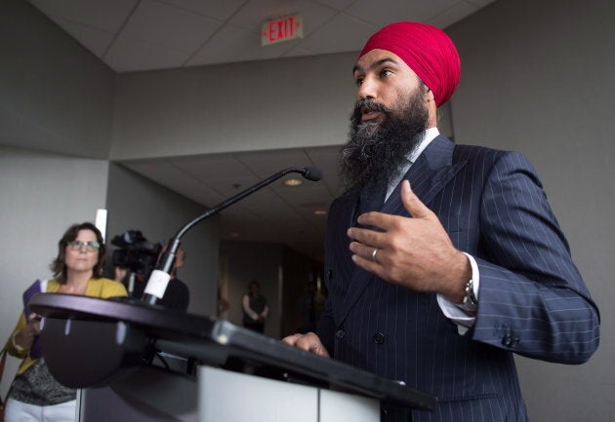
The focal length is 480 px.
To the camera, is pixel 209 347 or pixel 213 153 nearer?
pixel 209 347

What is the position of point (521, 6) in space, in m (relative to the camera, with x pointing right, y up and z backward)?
(1.49, 1.43, -3.37)

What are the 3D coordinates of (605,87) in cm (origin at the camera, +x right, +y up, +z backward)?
(177, 74, -287)

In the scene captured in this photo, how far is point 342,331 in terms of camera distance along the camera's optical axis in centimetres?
90

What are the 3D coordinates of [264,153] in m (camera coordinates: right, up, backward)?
(-0.40, 0.53, -4.41)

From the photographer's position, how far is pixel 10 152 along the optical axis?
4.38 meters

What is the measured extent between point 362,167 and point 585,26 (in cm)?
265

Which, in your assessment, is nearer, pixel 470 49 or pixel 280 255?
pixel 470 49

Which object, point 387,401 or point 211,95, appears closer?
point 387,401

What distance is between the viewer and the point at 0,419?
2.15 m

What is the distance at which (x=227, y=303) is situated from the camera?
33.6 feet

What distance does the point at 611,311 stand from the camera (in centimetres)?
273

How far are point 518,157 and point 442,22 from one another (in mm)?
3217

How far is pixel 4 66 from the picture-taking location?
3.40m

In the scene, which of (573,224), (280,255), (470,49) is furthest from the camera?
(280,255)

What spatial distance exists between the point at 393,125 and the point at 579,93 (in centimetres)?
248

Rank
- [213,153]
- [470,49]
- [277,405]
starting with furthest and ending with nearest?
[213,153], [470,49], [277,405]

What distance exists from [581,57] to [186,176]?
3.79m

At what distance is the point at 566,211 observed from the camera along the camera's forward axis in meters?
3.01

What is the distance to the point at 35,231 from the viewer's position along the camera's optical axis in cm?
433

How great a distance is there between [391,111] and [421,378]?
0.59 metres

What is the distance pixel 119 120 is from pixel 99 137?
0.97 feet

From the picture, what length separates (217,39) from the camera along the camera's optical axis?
3906 millimetres
